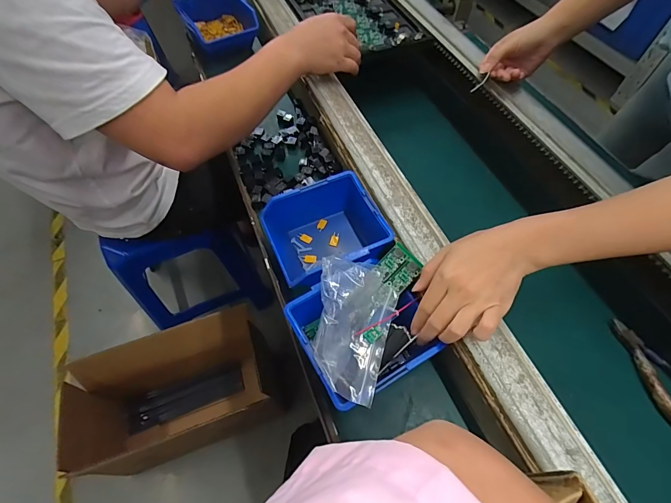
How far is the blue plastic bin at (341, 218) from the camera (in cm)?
45.7
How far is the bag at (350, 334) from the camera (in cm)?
35.4
